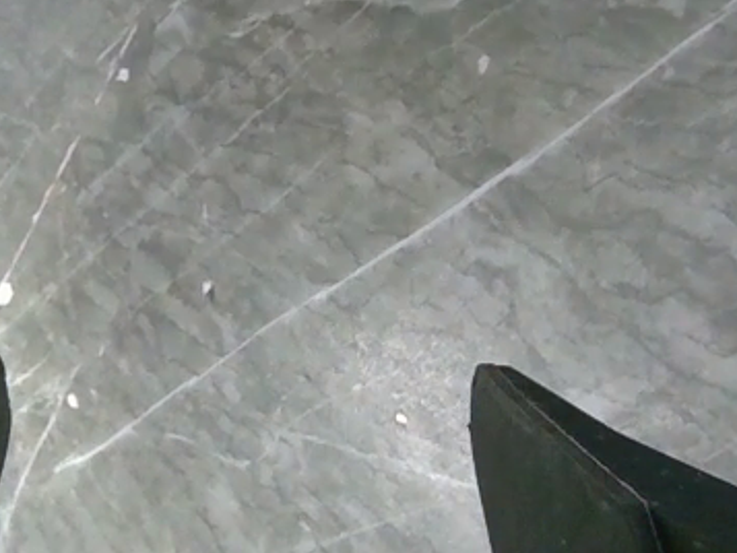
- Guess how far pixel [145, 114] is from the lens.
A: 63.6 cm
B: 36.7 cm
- B
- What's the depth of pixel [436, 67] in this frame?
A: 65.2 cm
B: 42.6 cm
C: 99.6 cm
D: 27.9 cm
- D
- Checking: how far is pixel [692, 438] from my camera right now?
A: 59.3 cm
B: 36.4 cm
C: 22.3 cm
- C
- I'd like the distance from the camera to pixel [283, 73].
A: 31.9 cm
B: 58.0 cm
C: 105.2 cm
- A
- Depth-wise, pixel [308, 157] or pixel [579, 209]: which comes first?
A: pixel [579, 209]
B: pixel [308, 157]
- A
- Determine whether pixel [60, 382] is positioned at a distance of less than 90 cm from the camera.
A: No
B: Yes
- B
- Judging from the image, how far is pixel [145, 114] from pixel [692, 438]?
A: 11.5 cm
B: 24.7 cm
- B
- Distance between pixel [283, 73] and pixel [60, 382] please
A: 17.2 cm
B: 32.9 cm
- A
